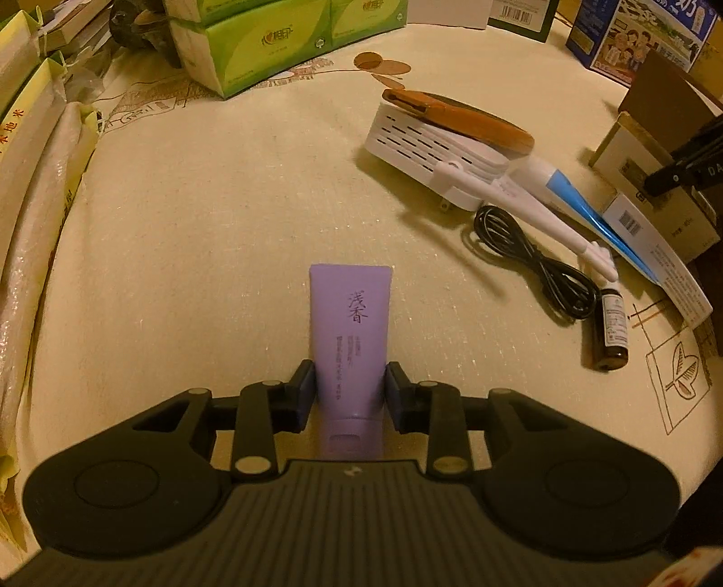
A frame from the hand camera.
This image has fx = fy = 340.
distance from camera to pixel x=199, y=311 - 7.1 in
distance from camera to pixel x=491, y=287 - 7.4 in
3D dist pixel x=219, y=302 to pixel x=308, y=62 - 10.7 in
pixel x=250, y=187 observed depth - 8.6 in
camera range gap pixel x=449, y=74 over pixel x=219, y=302 - 4.3 in
depth at pixel x=185, y=136 - 9.7 in
